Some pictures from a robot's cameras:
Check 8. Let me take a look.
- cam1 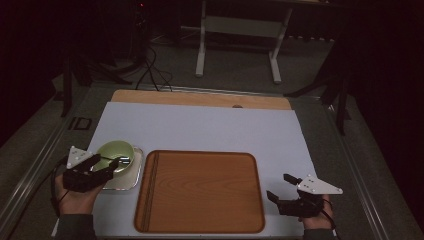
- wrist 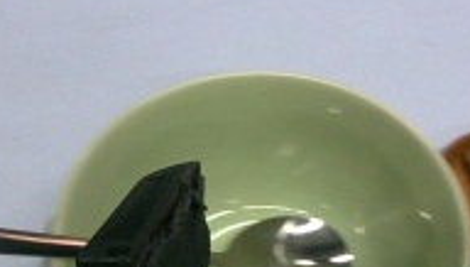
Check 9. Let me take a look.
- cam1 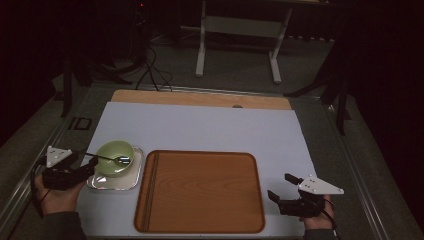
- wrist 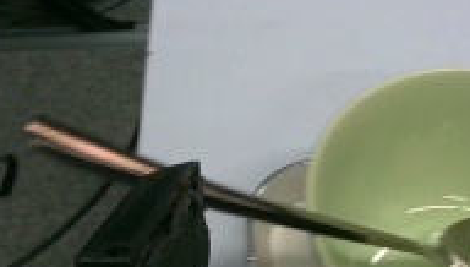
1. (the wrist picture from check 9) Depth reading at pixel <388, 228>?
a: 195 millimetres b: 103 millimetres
a: 195 millimetres
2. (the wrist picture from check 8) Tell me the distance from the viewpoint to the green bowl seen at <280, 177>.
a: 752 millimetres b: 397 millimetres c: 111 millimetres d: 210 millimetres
d: 210 millimetres
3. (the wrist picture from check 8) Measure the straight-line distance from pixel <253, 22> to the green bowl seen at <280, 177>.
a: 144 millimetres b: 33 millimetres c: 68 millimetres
a: 144 millimetres
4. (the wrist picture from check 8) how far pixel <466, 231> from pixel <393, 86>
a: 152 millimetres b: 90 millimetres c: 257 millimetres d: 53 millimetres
a: 152 millimetres
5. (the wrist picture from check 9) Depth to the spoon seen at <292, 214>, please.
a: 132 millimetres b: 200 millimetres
a: 132 millimetres
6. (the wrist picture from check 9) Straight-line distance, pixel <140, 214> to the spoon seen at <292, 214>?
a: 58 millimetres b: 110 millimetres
a: 58 millimetres
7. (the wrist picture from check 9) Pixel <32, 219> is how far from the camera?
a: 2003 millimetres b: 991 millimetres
b: 991 millimetres
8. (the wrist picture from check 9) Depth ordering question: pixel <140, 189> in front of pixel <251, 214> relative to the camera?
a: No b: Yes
b: Yes
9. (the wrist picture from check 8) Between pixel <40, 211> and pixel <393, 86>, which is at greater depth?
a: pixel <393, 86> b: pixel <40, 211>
a: pixel <393, 86>
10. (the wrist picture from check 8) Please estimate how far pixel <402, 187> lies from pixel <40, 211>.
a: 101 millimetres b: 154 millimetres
b: 154 millimetres
